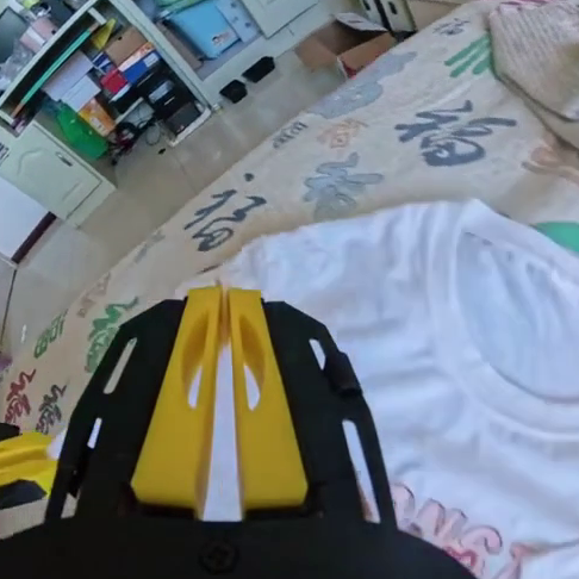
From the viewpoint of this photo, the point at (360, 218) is 25.6 cm away.
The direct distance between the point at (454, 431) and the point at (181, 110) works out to 175.6 cm.
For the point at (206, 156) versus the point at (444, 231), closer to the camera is the point at (444, 231).
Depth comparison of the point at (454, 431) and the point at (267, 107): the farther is the point at (267, 107).
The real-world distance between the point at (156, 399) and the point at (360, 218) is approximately 21.9 cm.
